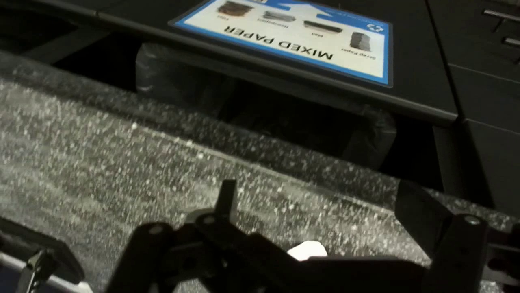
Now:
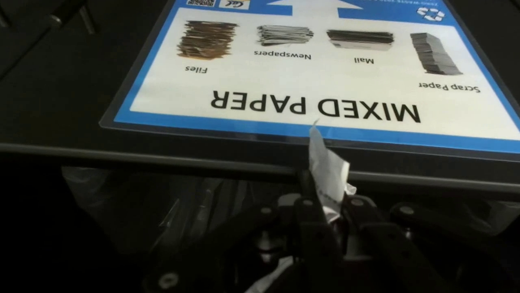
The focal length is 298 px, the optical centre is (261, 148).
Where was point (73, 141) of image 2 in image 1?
[153, 26]
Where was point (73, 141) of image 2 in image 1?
[154, 26]
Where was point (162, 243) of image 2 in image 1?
hidden
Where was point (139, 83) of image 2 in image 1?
[192, 15]
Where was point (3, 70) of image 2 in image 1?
out of view
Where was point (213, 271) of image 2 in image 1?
on the gripper
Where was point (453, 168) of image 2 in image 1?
[334, 76]
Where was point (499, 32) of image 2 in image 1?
[412, 43]
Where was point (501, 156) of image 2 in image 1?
[364, 79]
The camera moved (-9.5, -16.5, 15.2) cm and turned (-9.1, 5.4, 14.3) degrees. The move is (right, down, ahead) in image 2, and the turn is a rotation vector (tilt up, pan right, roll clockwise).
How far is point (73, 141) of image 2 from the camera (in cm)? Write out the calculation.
Same point in image 1: (153, 26)
Lens distortion: small
Corrected for the turn = (153, 26) rotated by (9.1, -5.4, -14.3) degrees = (73, -1)
Disparity in y = -1 - 141 = -142 px
Pixels from centre = -1 - 148 = -149 px
Depth = (focal length × move down - pixels from centre × move ahead) / disparity = (298 × (-16.5) - (-149) × 15.2) / (-142) = (-4917 - (-2264.8)) / (-142) = -2652.2 / (-142) = 18.7 cm
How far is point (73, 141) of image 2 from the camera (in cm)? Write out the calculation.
Same point in image 1: (154, 26)
Lens distortion: small
Corrected for the turn = (154, 26) rotated by (9.1, -5.4, -14.3) degrees = (74, -1)
Disparity in y = -1 - 141 = -142 px
Pixels from centre = -1 - 148 = -149 px
Depth = (focal length × move down - pixels from centre × move ahead) / disparity = (298 × (-16.5) - (-149) × 15.2) / (-142) = (-4917 - (-2264.8)) / (-142) = -2652.2 / (-142) = 18.7 cm
